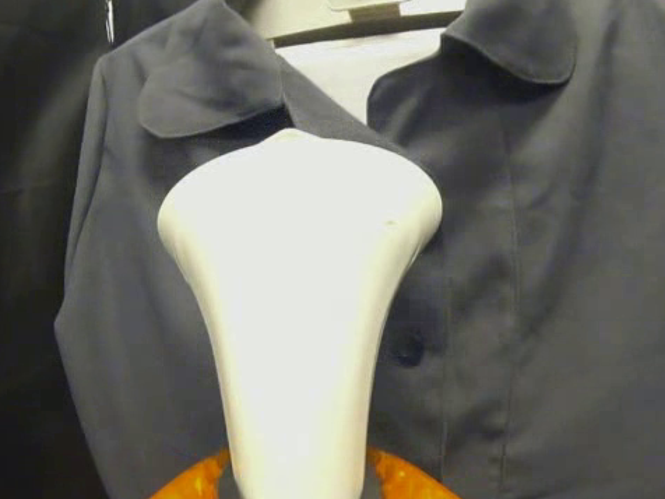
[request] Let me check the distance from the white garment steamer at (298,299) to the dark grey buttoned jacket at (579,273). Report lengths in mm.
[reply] 144mm.
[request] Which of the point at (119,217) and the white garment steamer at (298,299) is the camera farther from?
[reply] The point at (119,217).
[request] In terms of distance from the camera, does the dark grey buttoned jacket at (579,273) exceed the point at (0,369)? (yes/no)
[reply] No.
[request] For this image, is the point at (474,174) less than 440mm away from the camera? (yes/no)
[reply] Yes.
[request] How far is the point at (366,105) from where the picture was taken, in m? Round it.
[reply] 0.21m.
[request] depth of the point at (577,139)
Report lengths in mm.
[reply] 189mm.
